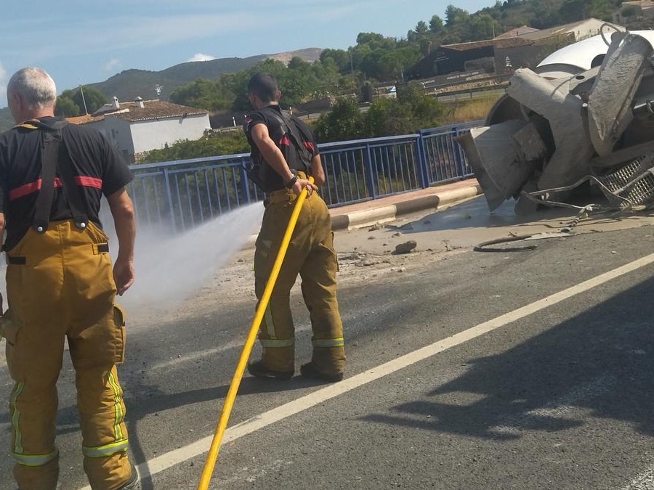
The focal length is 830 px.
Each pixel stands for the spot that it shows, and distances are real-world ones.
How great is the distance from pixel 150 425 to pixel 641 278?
4112 mm

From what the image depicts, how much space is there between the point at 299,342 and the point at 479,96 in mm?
45486

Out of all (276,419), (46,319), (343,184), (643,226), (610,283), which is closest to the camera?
(46,319)

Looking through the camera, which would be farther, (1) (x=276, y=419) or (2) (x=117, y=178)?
(1) (x=276, y=419)

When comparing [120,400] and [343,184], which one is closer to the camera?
[120,400]

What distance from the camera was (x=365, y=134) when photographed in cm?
3132

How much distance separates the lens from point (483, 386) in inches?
175

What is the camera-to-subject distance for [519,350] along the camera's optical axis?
199 inches

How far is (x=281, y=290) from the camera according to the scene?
15.7 feet

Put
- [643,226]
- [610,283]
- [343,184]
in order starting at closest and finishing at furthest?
[610,283]
[643,226]
[343,184]

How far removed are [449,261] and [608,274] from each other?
2.01 metres

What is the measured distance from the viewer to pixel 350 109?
108ft

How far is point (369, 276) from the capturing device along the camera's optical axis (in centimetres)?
829

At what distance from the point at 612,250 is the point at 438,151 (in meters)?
9.15

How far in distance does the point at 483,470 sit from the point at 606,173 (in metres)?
7.76

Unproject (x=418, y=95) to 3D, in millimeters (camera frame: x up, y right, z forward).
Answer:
(6111, 3720, 33899)

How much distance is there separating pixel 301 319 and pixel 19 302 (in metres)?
3.60

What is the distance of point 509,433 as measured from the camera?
378cm

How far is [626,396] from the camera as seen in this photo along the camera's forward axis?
4.12m

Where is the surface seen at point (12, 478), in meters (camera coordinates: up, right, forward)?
(-1.07, -1.44, 3.77)

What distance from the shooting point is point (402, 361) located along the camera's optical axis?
509 cm

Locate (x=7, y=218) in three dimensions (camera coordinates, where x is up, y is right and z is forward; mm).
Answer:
(108, -1286, 3308)

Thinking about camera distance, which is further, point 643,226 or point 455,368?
point 643,226
